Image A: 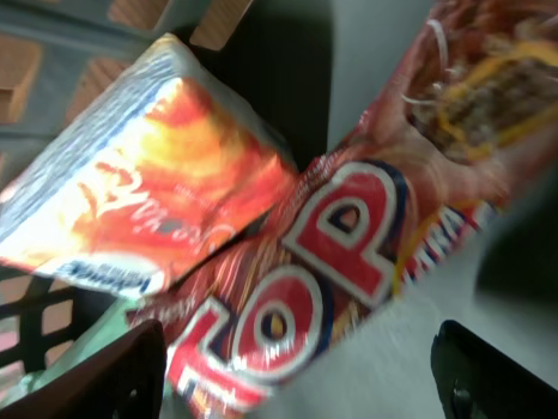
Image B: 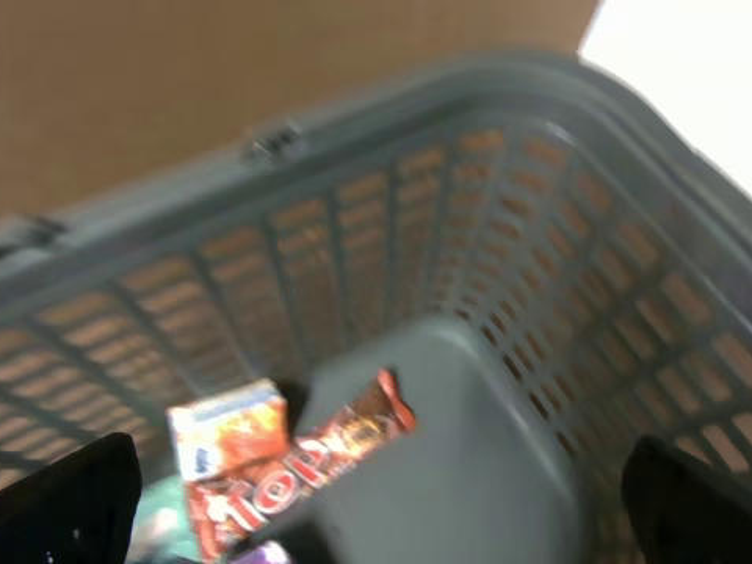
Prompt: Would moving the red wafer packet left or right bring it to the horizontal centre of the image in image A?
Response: left

